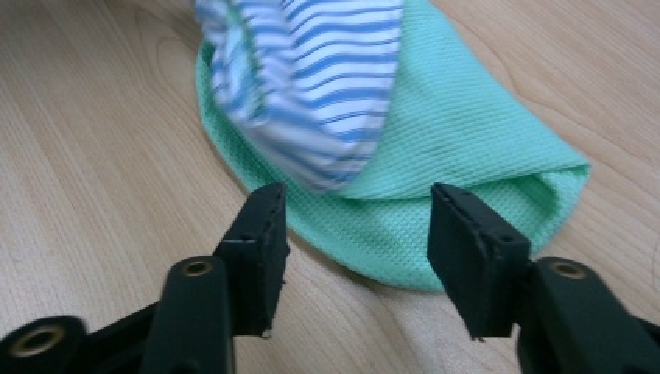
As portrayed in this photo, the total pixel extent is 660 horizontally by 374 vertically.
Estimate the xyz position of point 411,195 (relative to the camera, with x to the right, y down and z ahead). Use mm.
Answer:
(33, 4, 138)

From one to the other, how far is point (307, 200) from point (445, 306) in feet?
0.225

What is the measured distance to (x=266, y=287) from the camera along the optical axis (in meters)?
0.073

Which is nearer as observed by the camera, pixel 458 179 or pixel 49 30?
pixel 458 179

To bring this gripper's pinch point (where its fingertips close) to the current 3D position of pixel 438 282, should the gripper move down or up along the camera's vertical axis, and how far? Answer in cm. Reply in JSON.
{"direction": "down", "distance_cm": 3.0}

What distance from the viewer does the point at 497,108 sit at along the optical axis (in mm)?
148

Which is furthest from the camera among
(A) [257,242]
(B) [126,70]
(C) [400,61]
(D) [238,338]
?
(B) [126,70]

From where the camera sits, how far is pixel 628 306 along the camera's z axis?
0.433ft

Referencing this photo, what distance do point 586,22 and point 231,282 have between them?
9.20 inches

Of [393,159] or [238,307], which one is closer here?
[238,307]

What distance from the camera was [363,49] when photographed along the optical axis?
0.443 feet

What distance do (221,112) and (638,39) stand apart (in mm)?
227

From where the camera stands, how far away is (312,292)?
5.15 inches

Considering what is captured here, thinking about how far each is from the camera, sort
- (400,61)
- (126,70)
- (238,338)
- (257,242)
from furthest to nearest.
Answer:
(126,70) > (400,61) > (238,338) > (257,242)

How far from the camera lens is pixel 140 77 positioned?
170mm

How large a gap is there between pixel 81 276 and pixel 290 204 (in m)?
0.086

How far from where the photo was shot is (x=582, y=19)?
19.1cm

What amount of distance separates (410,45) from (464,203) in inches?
3.78

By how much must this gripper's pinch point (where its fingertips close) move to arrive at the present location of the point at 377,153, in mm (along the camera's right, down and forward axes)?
(11, -20, 28)

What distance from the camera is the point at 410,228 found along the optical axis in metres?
0.136

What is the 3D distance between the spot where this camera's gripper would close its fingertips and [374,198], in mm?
27

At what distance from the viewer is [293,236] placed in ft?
0.457

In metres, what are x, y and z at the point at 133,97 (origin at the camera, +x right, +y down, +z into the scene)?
(-0.096, -0.044, 0.165)

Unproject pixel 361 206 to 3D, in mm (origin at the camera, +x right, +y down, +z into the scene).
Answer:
(13, 8, 141)

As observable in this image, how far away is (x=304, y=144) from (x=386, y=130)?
1.53 inches

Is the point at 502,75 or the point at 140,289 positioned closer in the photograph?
the point at 140,289

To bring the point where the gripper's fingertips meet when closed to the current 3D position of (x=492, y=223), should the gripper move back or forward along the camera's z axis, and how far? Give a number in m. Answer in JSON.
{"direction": "back", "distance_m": 0.037}
